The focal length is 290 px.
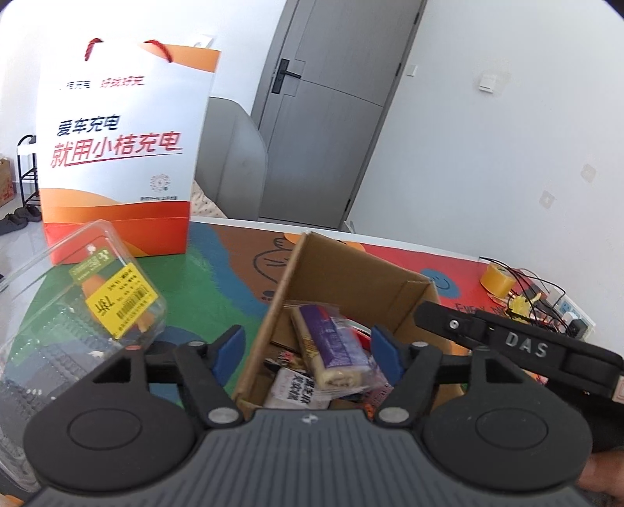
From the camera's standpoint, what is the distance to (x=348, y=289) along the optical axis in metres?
0.326

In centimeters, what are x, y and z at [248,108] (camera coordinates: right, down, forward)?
(-37.4, -94.7, 159.2)

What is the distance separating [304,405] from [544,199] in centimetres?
105.1

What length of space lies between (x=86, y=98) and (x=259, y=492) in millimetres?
335

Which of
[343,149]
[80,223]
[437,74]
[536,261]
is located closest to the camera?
[80,223]

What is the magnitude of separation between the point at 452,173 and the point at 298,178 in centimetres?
107.0

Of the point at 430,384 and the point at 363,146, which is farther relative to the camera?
the point at 363,146

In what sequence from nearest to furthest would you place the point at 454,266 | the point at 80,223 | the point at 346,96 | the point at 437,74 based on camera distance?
the point at 80,223 → the point at 454,266 → the point at 437,74 → the point at 346,96

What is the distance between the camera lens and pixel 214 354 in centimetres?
9.8

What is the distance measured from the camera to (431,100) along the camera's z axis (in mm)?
1351

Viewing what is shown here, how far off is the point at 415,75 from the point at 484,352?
1.952 m

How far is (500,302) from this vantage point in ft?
1.786

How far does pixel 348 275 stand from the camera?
12.48 inches

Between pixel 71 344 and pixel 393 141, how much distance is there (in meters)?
1.899

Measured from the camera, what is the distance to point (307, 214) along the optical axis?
7.081 ft

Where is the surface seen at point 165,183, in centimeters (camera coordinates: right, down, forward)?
(-16.9, -9.2, 30.4)

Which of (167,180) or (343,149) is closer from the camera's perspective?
(167,180)

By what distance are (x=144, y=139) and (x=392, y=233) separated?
1555 millimetres

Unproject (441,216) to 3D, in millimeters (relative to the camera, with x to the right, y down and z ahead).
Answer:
(639, -216, 1284)

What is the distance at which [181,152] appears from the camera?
0.956 feet

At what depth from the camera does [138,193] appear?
0.292 m

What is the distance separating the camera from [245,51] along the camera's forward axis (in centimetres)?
136.2

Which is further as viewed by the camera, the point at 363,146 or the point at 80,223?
the point at 363,146
